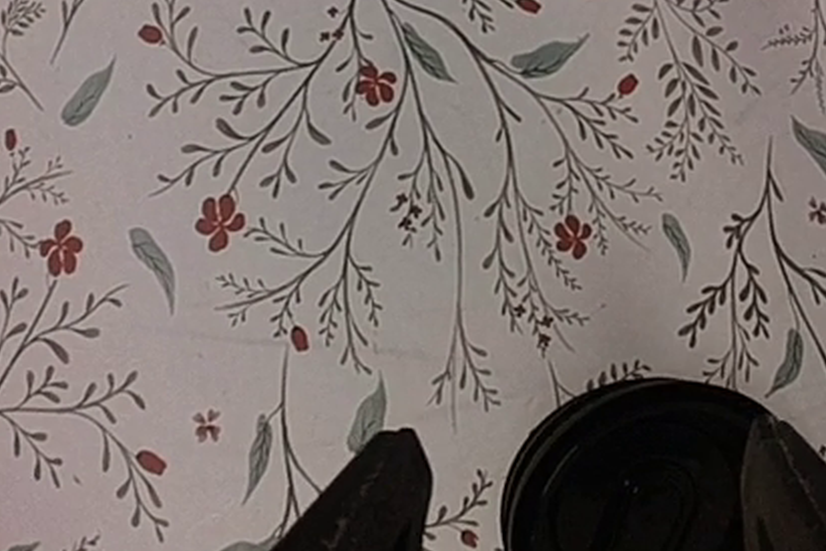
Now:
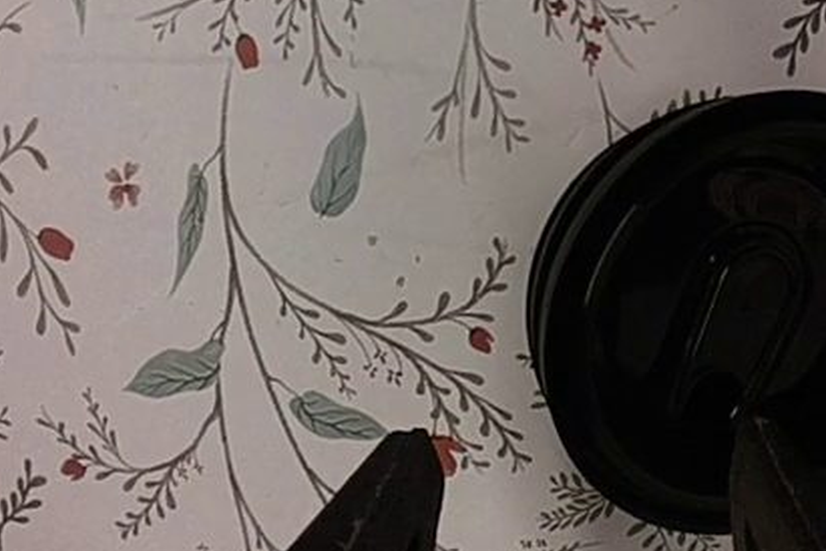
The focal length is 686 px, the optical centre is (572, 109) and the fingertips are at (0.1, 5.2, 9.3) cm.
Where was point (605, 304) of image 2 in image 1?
[550, 512]
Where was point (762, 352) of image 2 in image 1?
[667, 544]
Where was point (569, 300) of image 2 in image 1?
[527, 510]
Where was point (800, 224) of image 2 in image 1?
[690, 459]
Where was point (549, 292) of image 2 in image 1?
[514, 505]
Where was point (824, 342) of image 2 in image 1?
[717, 536]
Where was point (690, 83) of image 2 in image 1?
[615, 358]
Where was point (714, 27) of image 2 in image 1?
[633, 317]
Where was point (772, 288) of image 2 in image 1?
[671, 501]
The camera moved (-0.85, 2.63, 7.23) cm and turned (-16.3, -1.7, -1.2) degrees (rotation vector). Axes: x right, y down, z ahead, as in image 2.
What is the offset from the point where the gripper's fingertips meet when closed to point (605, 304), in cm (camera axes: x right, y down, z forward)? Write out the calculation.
Same point in image 1: (550, 512)
Lens distortion: too large to triangulate
Depth ~ 12.2 cm
Right of the camera = (x - centre x) * depth / focal length = (605 - 572) * 12.2 / 686 = 0.6 cm
Down from the camera = (y - centre y) * depth / focal length = (304 - 109) * 12.2 / 686 = 3.5 cm
From the fingertips = (right, down, depth) - fingertips = (0.6, 3.5, 12.2) - (0.1, 5.2, 9.3) = (0.5, -1.7, 2.9) cm
Would the fingertips close on that exact spot? no
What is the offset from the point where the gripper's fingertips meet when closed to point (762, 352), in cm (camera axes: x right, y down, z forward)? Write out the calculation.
Same point in image 1: (667, 544)
Lens distortion: significant, but it mostly cancels in the depth
Corrected for the turn = (667, 544) rotated by (16.3, 1.7, 1.2) degrees = (669, 310)
Disparity in x = 669 - 762 = -93 px
Pixels from centre = 669 - 572 = 97 px
Depth = (focal length * move right - pixels from centre * move ahead) / disparity = (686 * (-0.85) - 97 * 7.23) / (-93) = (-583.1 - 701.31) / (-93) = -1284.41 / (-93) = 13.8 cm
Right of the camera ~ 4.1 cm
Down from the camera ~ 5.3 cm
From the fingertips = (right, down, depth) - fingertips = (4.1, 5.3, 13.8) - (0.1, 5.2, 9.3) = (4.0, 0.1, 4.5) cm
Would the fingertips close on that exact spot? no
